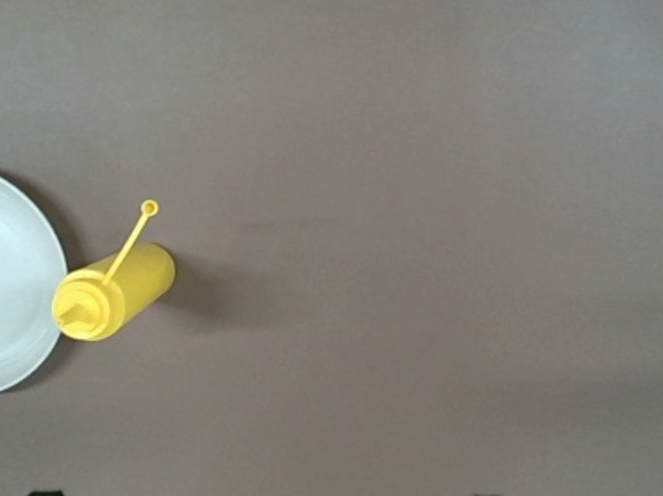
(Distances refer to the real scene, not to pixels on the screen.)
[request] Distance of the point at 490,413 relative to the point at 431,16? Reply in plain English.
[reply] Around 32.9 cm.
[request] Camera-to-point at 490,413 range? Reply in plain English.
[reply] Estimated at 58.6 cm.
[request] What is the distance between the camera and the point at 208,16? Reply in plain English.
[reply] That's 54.3 cm.
[request] Quick one: depth of the point at 142,156? Reply in plain English.
[reply] 55.9 cm from the camera.
[request] quick q: the point at 436,52 under 38 cm from the cam? Write 1 for yes and 0 for no.
[reply] 0
[request] Estimate the true distance between the point at 142,156 and the point at 436,52. Reply in plain English.
[reply] Just about 24.9 cm.
